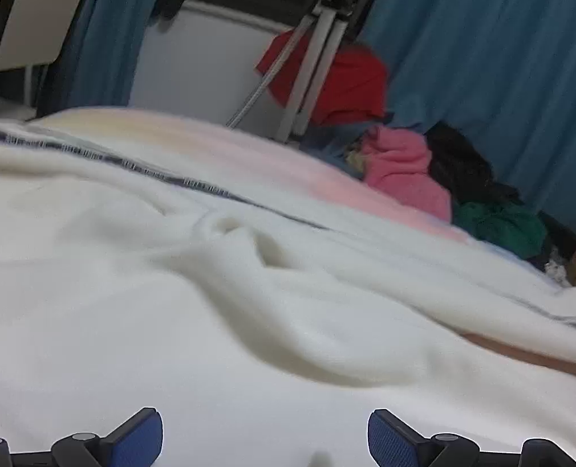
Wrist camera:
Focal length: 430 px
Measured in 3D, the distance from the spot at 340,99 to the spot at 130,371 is 125 centimetres.
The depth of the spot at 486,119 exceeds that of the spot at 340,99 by 33 centimetres.
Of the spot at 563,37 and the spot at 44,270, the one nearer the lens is the spot at 44,270.
